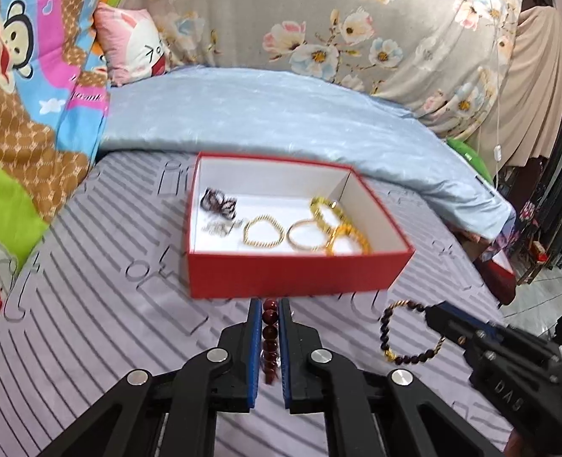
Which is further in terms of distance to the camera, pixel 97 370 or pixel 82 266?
pixel 82 266

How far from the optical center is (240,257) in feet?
0.666

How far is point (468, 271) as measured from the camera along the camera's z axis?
354mm

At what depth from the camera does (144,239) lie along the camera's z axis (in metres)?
0.274

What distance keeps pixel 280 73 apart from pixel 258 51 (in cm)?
14.9

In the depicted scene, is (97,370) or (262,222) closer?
(97,370)

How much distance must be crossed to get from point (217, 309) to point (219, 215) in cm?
13.7

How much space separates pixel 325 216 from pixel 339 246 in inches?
2.47

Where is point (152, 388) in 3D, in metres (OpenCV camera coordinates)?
(-0.036, 0.045, 0.057)

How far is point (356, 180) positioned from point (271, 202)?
13.1 cm

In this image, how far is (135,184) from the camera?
348 mm

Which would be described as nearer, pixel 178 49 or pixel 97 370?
pixel 97 370

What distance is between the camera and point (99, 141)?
0.380m

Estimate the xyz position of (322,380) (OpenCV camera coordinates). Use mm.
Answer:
(13, 45, 67)

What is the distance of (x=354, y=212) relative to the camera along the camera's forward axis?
376 millimetres

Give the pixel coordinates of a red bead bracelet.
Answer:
(269,333)

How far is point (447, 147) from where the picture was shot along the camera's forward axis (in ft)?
3.291

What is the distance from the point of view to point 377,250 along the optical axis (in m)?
0.318
